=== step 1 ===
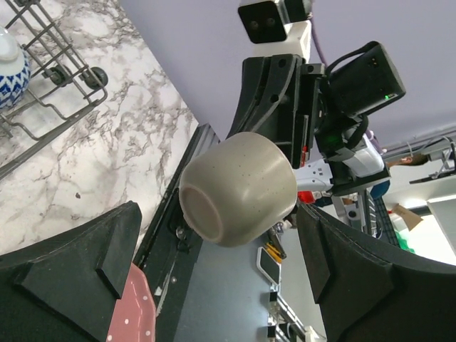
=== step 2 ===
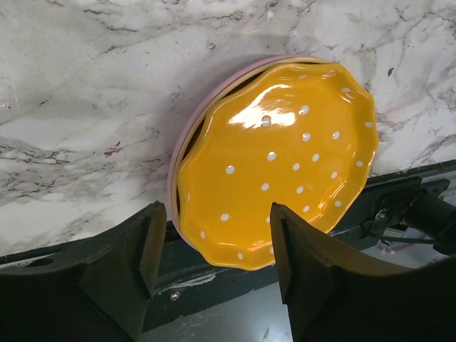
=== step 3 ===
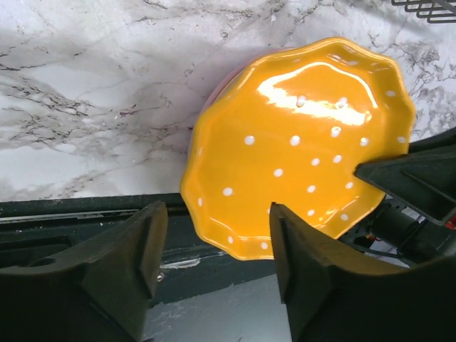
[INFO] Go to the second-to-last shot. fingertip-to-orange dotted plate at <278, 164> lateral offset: 4.8 cm to the right
